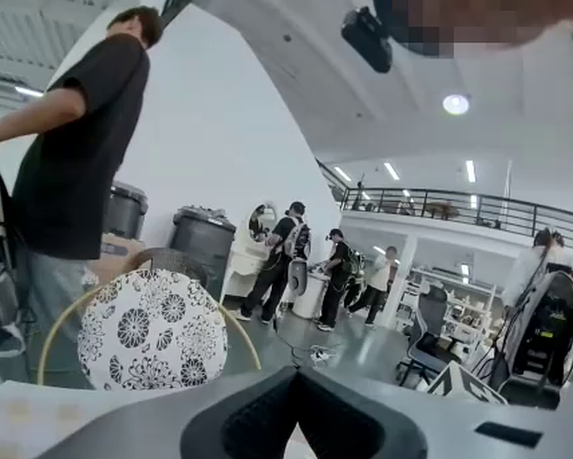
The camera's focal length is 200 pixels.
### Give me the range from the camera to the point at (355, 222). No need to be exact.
5.9 metres

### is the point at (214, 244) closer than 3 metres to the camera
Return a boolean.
true

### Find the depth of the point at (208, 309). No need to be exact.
0.5 metres

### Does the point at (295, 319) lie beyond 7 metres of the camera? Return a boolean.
false

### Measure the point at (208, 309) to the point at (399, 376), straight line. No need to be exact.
2.4 metres

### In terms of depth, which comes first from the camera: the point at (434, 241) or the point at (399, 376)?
the point at (399, 376)

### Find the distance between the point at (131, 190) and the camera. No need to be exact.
1.3 metres

